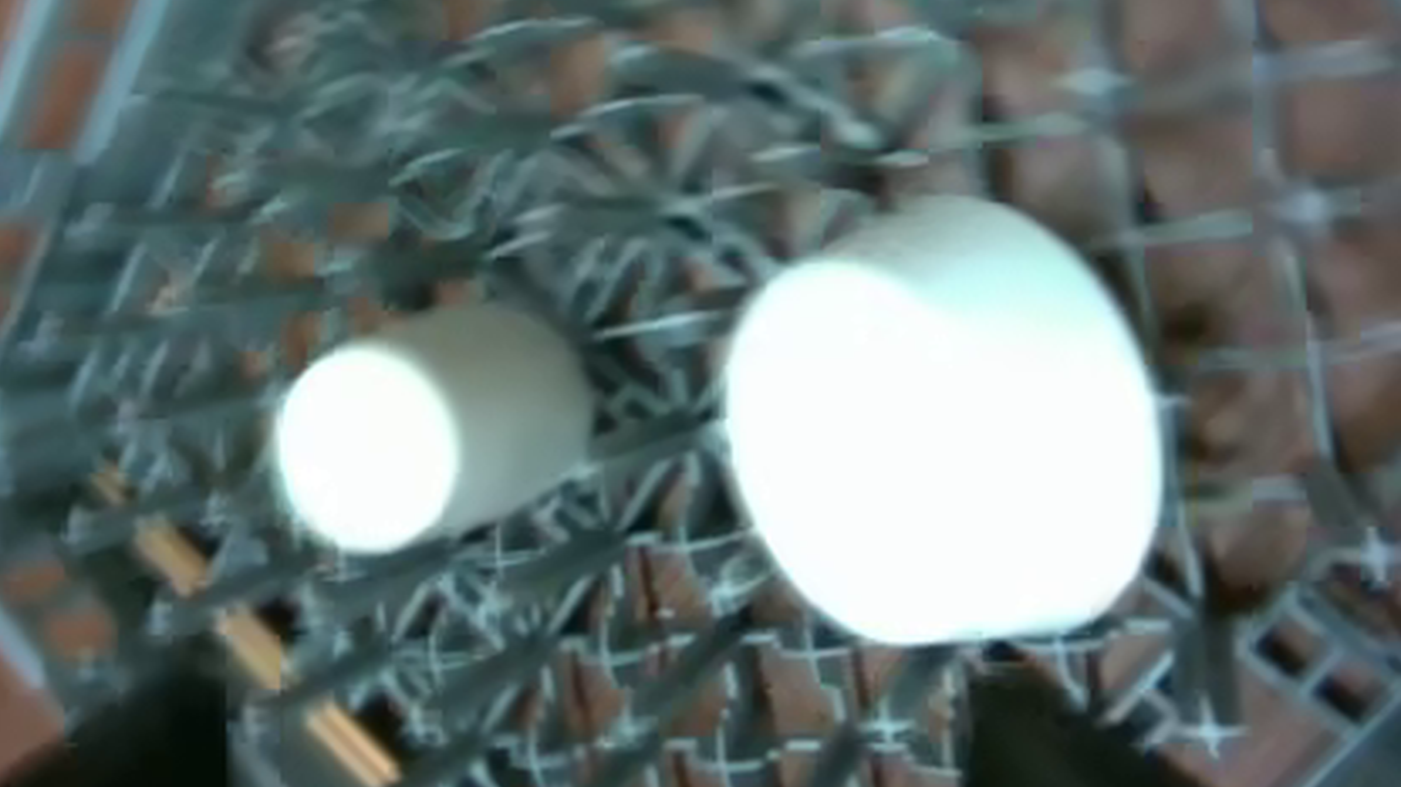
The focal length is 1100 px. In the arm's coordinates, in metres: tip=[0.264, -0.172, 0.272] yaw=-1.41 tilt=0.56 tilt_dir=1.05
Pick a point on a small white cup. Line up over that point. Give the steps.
Small white cup: at (437, 413)
Spot straight below the gripper: (909, 436)
Gap right in the image ≈ -0.132 m
Gap up in the image ≈ -0.009 m, after correcting for the viewing angle (in raw pixels, the point is above the landing spot)
Image right, in the arm's axes = (cos(yaw), sin(yaw)) = (cos(-1.41), sin(-1.41)) = (0.160, -0.987)
Image up, in the arm's axes = (-sin(yaw), cos(yaw)) = (0.987, 0.160)
Move = gap right × image right + gap up × image up = -0.132 × (0.160, -0.987) + (-0.009) × (0.987, 0.160) = (-0.030, 0.129) m
Goal = tip + move = (0.264, -0.172) + (-0.030, 0.129) = (0.234, -0.043) m
Length of the move = √((-0.030)² + 0.129²) = 0.132 m
Lined up before moving (within 0.02 m)? 0.132 ≥ 0.02, so no
